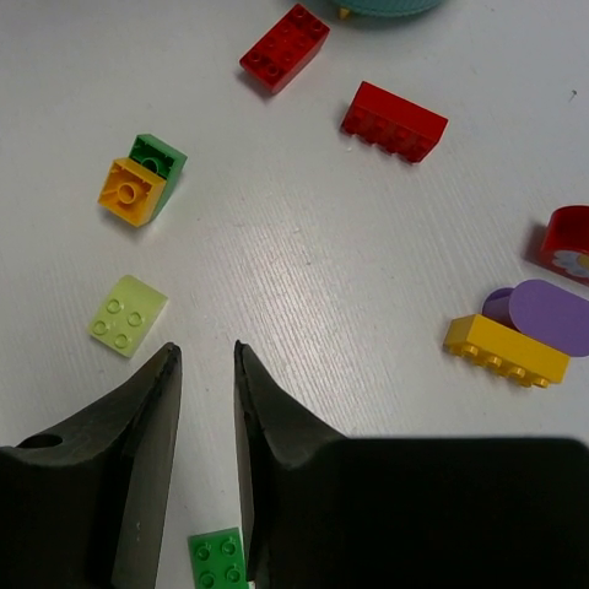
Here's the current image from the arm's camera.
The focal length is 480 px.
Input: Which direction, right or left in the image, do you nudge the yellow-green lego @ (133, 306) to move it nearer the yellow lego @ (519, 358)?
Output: Right.
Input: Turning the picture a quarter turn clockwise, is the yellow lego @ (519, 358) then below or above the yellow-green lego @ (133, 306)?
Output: Below.
